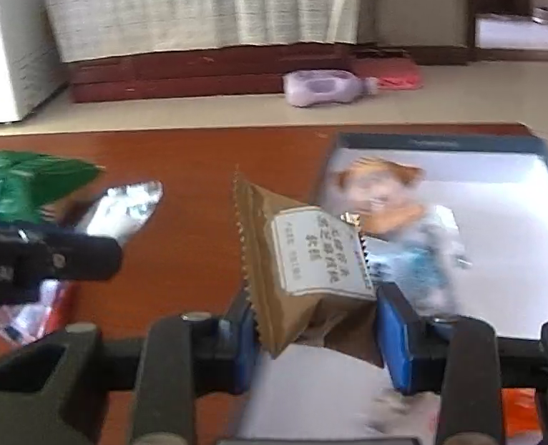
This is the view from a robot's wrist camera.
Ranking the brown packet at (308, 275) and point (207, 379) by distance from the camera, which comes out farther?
The brown packet at (308, 275).
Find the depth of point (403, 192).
Around 0.341 m.
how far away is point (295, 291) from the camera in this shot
Around 0.124 m.
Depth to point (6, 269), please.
Around 0.139 m.
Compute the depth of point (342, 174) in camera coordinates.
Around 0.393 m.
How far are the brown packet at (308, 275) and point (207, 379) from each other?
Around 0.041 m.
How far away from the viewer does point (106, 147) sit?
Around 0.553 m.
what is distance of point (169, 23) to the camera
Around 1.897 m.
